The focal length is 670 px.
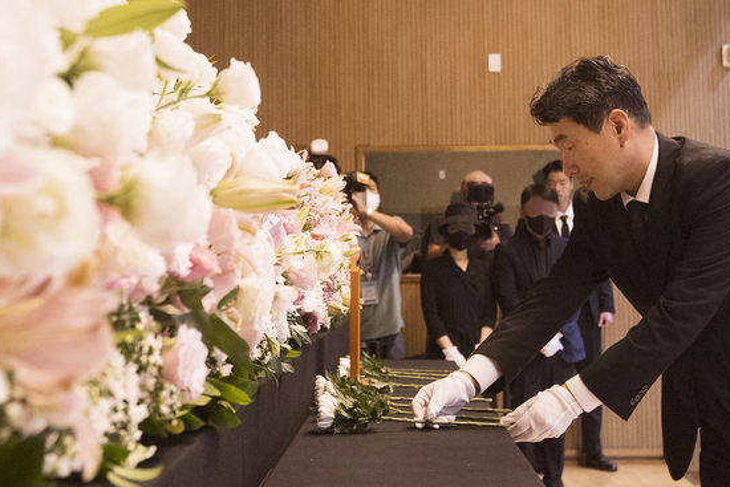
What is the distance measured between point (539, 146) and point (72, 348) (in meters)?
4.05

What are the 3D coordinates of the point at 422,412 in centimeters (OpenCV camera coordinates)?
(13, 37, 147)

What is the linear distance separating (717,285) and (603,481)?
8.91 feet

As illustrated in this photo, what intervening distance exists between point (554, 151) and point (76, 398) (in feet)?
13.3

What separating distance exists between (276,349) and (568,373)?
8.67ft

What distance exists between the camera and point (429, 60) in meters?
4.23

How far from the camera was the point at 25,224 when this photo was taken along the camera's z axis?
34 cm

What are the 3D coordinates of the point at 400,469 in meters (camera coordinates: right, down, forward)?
(0.06, 0.38, 1.12)

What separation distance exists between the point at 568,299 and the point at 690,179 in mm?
460

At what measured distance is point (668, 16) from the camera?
165 inches

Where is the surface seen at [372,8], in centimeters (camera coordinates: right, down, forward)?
(5, -148, 425)

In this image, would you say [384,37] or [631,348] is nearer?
[631,348]

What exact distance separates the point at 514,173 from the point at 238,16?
2000 mm

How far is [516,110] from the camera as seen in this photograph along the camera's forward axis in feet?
13.8

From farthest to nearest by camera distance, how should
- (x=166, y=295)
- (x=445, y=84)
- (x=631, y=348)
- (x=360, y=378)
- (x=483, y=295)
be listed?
1. (x=445, y=84)
2. (x=483, y=295)
3. (x=360, y=378)
4. (x=631, y=348)
5. (x=166, y=295)

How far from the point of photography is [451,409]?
1.56 m

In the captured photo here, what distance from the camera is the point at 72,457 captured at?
17.6 inches

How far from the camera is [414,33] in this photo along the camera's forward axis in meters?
4.24

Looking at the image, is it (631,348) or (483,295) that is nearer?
(631,348)

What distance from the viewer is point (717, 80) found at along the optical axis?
4.20 meters

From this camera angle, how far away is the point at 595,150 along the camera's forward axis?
4.95 ft

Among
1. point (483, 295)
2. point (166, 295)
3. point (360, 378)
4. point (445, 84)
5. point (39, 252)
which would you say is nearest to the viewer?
point (39, 252)
